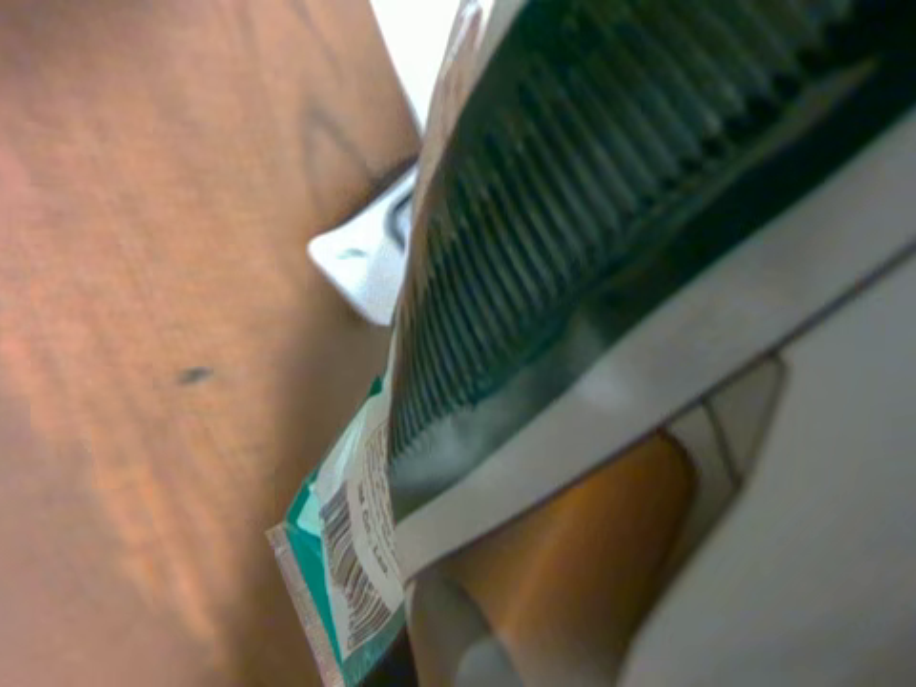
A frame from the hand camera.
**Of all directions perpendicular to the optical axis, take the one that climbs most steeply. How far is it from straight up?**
Approximately 44°.

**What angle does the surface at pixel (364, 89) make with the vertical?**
Approximately 90°.

